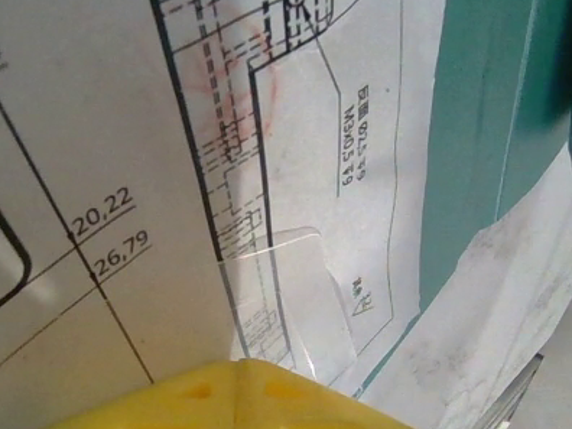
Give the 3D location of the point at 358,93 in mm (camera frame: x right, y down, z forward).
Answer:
(11, -19, 89)

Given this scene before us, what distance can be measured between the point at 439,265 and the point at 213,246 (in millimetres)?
101

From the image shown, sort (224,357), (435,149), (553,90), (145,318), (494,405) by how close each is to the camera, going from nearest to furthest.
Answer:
(145,318)
(224,357)
(435,149)
(553,90)
(494,405)

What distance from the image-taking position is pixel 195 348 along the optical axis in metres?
0.084

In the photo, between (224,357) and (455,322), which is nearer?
(224,357)

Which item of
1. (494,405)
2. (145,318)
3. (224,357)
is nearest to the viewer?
(145,318)

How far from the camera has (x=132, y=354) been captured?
73 millimetres

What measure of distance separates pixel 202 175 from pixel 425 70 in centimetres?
5.5

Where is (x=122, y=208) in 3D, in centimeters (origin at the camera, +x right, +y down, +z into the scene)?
(-1.7, -0.1, 5.9)

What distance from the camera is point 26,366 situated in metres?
0.059

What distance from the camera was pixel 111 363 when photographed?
2.76 inches

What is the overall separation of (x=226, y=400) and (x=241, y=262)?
1.9 centimetres

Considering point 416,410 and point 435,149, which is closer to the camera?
point 435,149

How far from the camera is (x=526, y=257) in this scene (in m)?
0.255

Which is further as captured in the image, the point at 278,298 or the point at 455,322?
the point at 455,322

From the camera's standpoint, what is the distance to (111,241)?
0.196 ft

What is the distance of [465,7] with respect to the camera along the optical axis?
10.6cm

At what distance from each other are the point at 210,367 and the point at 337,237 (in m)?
0.035

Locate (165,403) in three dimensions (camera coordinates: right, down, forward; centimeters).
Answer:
(-1.6, 2.5, 7.3)

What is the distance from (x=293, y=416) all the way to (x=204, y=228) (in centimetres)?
2.6

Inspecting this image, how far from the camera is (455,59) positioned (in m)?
0.112

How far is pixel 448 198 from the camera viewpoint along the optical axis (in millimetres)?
142

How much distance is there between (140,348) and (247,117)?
0.109 ft
